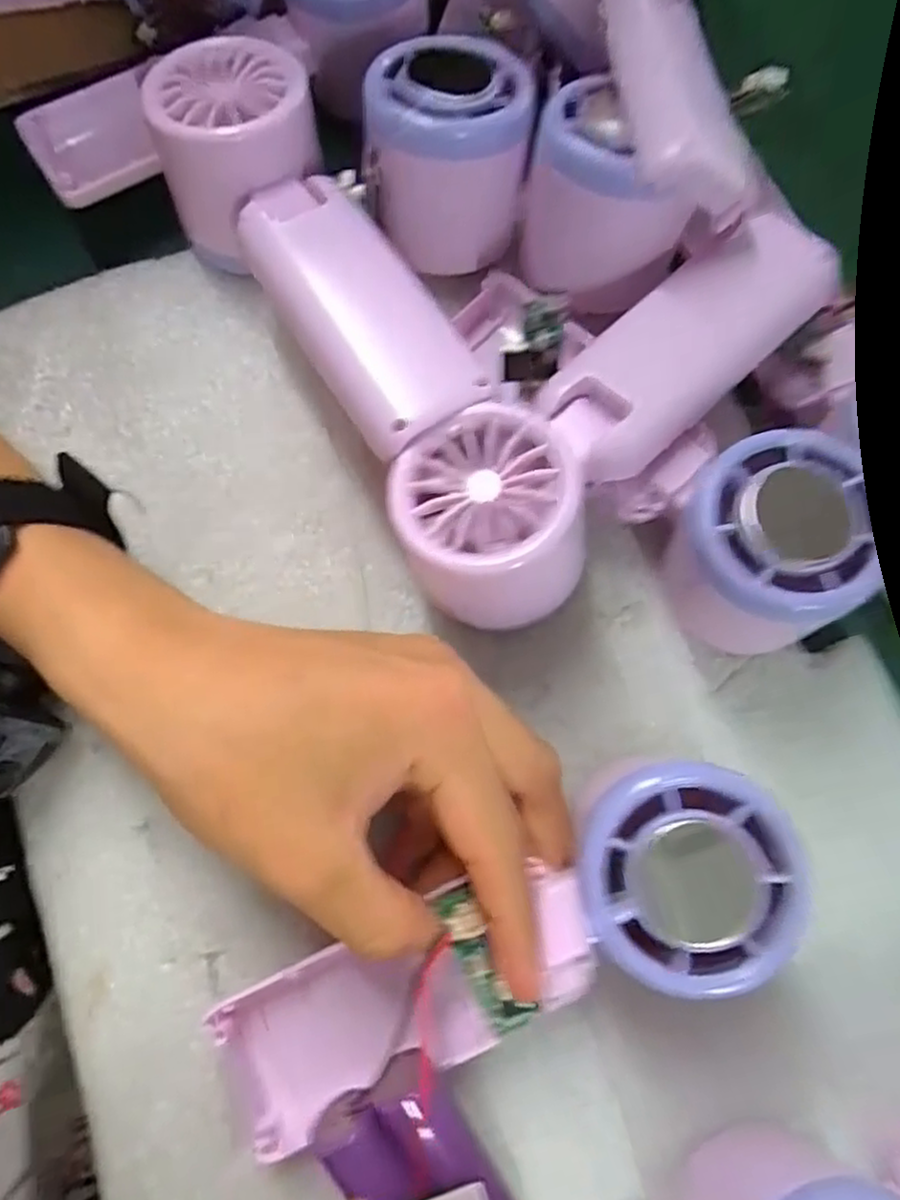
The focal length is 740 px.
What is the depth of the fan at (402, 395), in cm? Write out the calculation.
Edge pixels: (315, 175), (553, 613)
Actual size ≈ 16.6 cm
Apparent size = √((553 - 315)² + (613 - 175)²) = 498 px
Depth = focal length × actual size / apparent size = 740 × 16.6 / 498 = 24.7 cm
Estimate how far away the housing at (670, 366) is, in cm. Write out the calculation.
Edge pixels: (577, 455), (819, 237)
Actual size ≈ 10.4 cm
Apparent size = √((819 - 577)² + (455 - 237)²) = 326 px
Depth = focal length × actual size / apparent size = 740 × 10.4 / 326 = 23.6 cm
